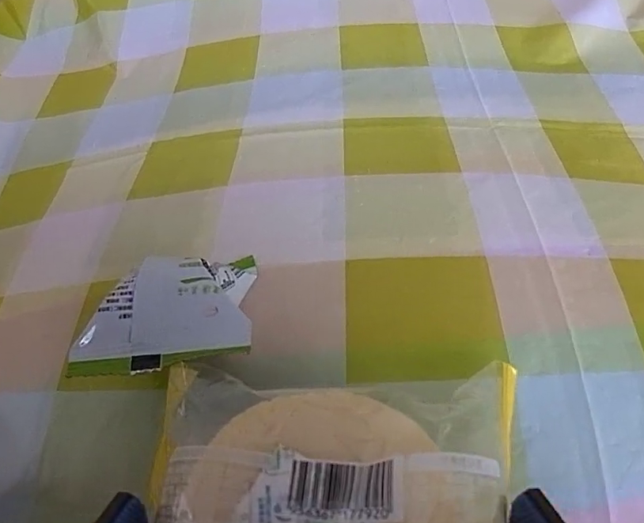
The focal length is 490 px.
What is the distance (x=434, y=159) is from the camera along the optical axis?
0.236 m

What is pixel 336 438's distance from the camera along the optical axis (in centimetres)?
10.4

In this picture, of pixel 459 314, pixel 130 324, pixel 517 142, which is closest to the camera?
pixel 130 324

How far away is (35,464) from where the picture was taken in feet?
0.477

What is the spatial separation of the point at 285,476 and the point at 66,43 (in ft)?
1.333

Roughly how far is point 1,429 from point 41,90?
11.33 inches

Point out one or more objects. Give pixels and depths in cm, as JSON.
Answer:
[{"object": "yellow-green checked plastic cloth", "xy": [411, 163], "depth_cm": 23.5}]

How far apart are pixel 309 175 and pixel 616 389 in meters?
0.165

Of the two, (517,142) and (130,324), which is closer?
(130,324)

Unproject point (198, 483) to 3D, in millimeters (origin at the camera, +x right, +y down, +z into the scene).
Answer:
(-29, 49, 100)

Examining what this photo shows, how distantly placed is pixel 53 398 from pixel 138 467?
0.052 m

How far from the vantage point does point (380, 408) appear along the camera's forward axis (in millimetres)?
110

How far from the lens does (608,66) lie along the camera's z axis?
0.927ft

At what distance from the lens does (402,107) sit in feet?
0.888

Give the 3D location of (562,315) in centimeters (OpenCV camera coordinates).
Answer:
(9.0, 1.7, 16.6)

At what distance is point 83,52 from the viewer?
1.132ft

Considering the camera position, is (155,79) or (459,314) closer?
(459,314)

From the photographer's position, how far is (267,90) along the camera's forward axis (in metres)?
0.296
